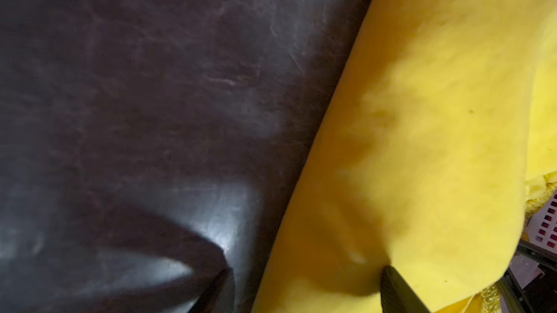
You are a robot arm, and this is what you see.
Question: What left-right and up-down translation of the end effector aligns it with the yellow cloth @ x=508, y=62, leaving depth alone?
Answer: 63 mm right and 72 mm up

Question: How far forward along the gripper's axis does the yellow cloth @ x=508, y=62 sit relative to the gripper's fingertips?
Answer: 17 mm

